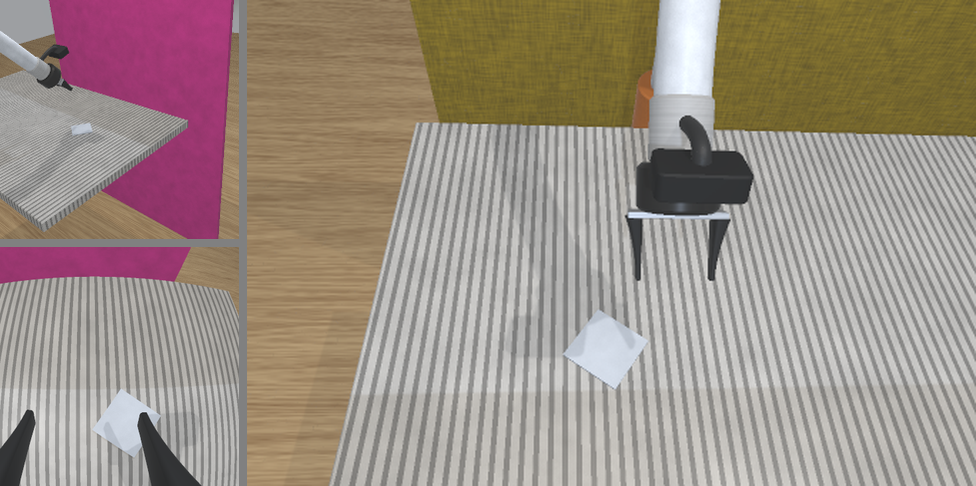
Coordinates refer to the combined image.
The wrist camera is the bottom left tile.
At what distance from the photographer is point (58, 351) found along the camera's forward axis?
0.274 meters

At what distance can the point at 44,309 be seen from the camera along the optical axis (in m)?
0.293

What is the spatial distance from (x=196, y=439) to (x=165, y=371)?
0.378 ft

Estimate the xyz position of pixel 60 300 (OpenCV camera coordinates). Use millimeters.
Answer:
(-99, -114, 303)

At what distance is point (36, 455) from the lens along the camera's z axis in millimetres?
222

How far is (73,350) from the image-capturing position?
10.93 inches

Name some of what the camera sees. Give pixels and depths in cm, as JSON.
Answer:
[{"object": "tile", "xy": [124, 422], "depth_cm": 25.3}]

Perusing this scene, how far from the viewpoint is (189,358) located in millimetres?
301

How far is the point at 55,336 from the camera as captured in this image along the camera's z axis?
28.1 cm

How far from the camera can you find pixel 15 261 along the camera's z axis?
504 millimetres

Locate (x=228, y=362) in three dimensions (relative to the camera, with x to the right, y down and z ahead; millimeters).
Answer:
(200, -7, 311)

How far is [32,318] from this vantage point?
11.25 inches

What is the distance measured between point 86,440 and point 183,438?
0.140 m
